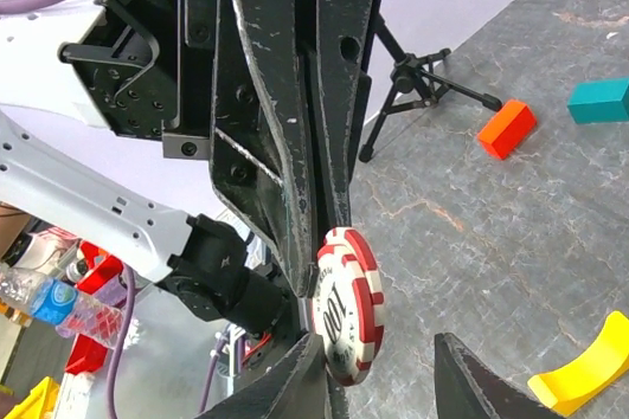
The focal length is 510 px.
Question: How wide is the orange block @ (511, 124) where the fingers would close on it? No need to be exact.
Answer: 4 centimeters

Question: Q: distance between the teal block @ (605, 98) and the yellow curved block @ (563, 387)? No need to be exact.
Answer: 25 centimeters

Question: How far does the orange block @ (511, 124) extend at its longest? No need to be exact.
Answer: 6 centimeters

